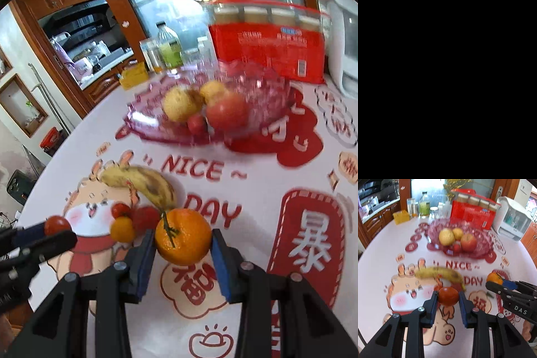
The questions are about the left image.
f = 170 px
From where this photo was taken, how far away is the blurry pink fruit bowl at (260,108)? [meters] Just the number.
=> 0.244
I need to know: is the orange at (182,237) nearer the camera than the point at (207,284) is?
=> yep
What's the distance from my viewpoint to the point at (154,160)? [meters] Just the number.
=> 0.269
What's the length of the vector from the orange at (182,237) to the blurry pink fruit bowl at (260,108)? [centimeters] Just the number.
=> 24.9
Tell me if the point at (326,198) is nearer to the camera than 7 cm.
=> nope
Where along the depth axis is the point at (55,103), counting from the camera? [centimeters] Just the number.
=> 106.4
